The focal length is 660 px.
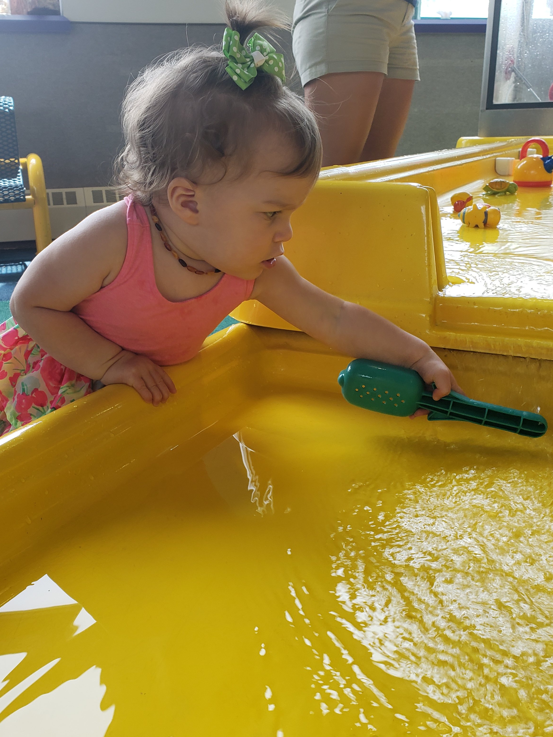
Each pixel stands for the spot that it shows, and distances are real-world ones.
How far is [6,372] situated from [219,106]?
411 mm

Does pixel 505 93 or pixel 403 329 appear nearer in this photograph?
pixel 403 329

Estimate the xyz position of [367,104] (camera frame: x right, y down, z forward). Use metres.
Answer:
(0.17, -0.49, 1.24)

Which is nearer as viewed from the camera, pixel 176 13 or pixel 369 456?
pixel 369 456

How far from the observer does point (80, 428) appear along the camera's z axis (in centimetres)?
59

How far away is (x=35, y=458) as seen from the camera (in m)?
0.54

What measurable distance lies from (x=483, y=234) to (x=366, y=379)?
0.53 meters

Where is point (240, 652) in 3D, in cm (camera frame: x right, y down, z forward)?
(-2, 18, 41)

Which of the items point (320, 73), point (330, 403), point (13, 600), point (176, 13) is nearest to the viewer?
point (13, 600)

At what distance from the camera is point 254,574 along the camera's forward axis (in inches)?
19.3

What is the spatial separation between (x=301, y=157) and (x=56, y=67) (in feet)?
9.85

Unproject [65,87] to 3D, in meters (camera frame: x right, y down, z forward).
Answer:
(-1.01, -1.34, 3.19)

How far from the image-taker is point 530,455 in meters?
0.64

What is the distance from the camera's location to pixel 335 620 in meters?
0.44

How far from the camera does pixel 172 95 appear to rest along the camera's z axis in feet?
2.18

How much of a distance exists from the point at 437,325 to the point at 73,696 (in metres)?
0.53

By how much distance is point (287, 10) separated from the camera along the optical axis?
3.49 meters

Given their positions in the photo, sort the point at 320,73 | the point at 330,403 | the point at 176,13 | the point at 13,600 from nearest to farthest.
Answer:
the point at 13,600 < the point at 330,403 < the point at 320,73 < the point at 176,13

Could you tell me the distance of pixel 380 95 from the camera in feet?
4.65

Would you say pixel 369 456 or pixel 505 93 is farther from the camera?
pixel 505 93

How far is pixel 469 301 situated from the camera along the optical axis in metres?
0.73

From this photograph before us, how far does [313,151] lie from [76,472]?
14.8 inches

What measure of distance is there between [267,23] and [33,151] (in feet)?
9.39
